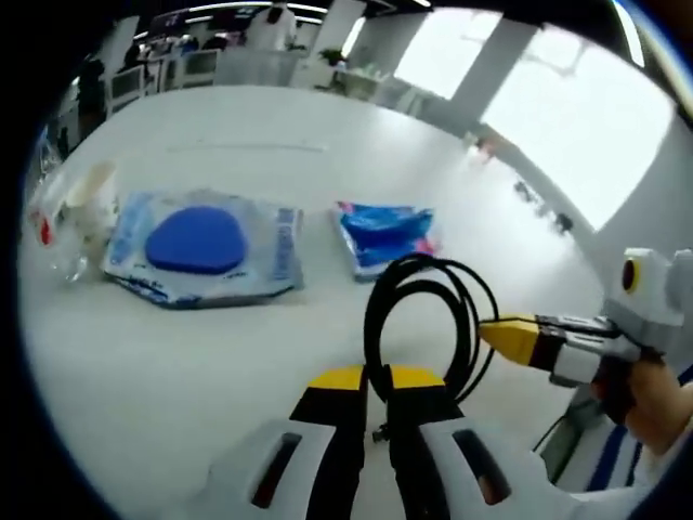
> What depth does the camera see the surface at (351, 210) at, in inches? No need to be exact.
11
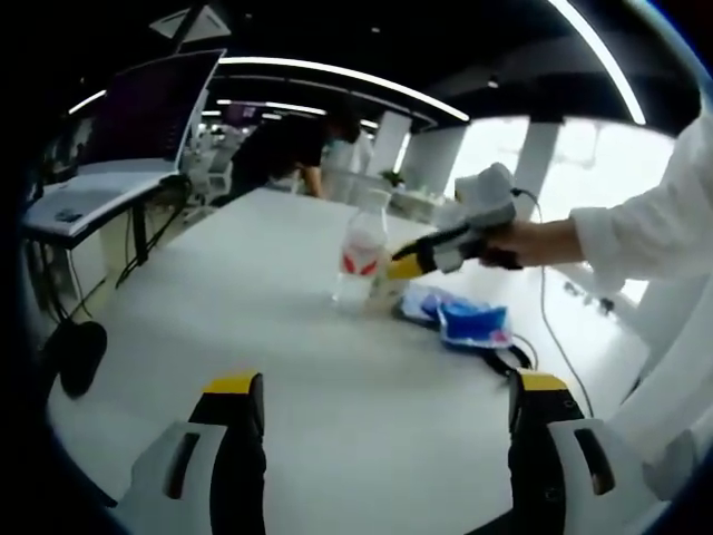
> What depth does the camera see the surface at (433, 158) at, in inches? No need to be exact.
190
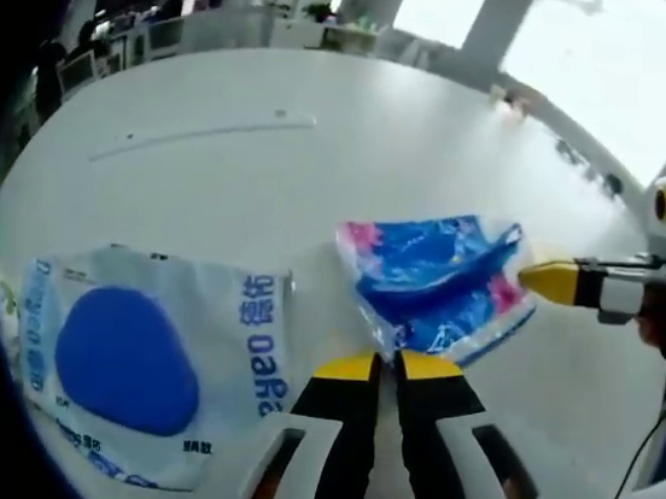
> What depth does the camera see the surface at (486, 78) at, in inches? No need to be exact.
68
